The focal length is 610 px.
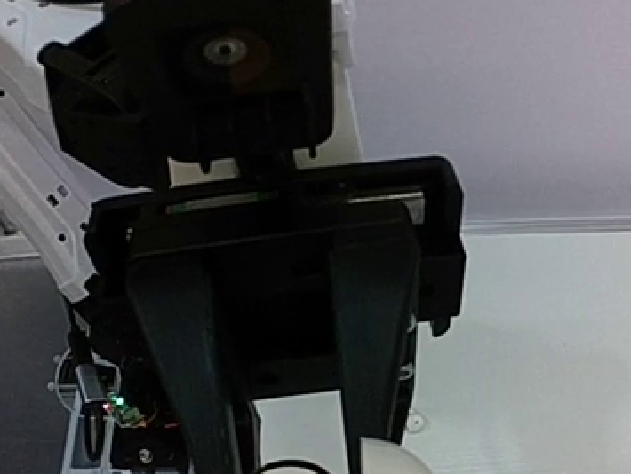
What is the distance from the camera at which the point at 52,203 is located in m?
0.407

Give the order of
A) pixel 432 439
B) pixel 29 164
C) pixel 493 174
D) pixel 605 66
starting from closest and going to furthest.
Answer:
pixel 29 164 < pixel 432 439 < pixel 605 66 < pixel 493 174

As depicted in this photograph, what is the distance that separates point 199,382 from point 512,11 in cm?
51.5

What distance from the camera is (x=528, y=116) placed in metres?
0.613

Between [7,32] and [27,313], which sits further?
[27,313]

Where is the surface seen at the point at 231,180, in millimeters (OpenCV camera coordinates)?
(-23, -16, 166)

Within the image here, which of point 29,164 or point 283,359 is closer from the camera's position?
point 283,359

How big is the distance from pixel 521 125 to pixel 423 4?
180mm

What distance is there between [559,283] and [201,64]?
0.558 metres

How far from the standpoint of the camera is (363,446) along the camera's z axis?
9.8cm

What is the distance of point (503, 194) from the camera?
27.19 inches

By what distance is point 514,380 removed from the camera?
51.0 cm

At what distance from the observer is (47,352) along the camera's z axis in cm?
56.5

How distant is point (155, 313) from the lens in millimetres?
137

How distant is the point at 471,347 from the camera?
539 millimetres

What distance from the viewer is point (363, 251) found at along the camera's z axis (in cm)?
14.1

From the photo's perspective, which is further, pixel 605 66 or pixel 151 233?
pixel 605 66

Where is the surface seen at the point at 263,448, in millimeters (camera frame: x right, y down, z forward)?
(-46, 174, 483)

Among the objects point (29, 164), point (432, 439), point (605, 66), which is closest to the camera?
point (29, 164)

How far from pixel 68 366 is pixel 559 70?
0.569 m

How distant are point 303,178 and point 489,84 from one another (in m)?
0.480

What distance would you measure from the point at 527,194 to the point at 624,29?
0.770ft

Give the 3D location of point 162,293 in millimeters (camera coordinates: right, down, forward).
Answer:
(-36, 13, 140)
